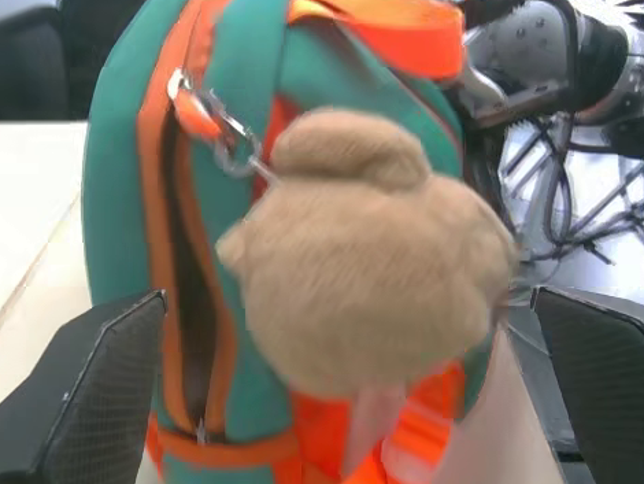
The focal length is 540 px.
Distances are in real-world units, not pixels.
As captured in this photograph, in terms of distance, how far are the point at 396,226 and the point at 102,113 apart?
0.102 metres

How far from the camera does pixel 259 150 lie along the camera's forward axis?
157 millimetres

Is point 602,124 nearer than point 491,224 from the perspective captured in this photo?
No

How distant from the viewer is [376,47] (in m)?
0.190

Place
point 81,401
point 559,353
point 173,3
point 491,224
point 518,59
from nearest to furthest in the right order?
point 81,401
point 559,353
point 491,224
point 173,3
point 518,59

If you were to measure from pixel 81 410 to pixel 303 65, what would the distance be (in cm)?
13.6

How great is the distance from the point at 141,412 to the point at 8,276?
1.321 feet

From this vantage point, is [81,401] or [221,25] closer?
[81,401]

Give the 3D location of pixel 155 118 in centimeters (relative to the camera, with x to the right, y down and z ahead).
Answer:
(-4.9, -3.6, 15.7)

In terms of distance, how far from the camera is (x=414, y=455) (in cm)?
25.6

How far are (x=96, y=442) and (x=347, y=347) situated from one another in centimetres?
6.2

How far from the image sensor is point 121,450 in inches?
2.85

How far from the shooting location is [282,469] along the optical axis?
8.30 inches

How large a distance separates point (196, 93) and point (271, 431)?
123 millimetres

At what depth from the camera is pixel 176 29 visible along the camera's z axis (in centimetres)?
17.8

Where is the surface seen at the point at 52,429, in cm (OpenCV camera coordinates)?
(-3.0, 2.1, 5.7)

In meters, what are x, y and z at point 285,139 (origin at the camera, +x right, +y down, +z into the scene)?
(-0.009, -0.025, 0.133)

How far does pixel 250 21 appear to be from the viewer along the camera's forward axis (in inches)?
6.69

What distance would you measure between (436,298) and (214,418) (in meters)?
0.112

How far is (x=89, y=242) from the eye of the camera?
17.3cm

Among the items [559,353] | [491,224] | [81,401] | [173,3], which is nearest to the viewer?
[81,401]

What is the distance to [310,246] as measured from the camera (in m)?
0.118

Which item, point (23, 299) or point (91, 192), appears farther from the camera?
point (23, 299)
